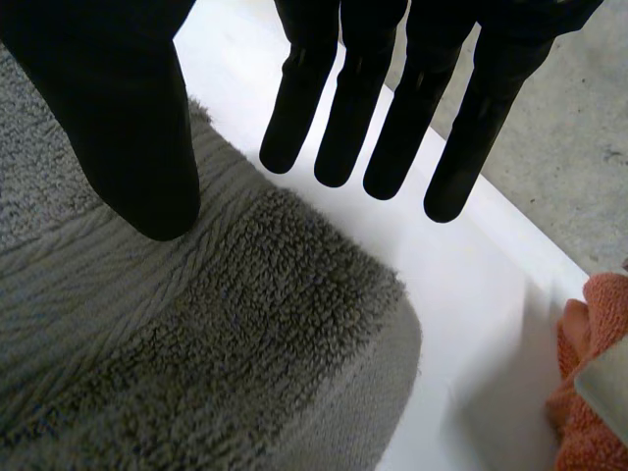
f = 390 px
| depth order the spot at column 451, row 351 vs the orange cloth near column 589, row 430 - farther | spot at column 451, row 351 |
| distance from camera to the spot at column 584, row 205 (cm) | 44.6 |
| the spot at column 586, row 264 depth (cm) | 46.7 |
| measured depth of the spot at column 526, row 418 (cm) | 18.3 |
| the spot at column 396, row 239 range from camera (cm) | 23.0 |
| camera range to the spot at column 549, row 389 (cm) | 21.4 |
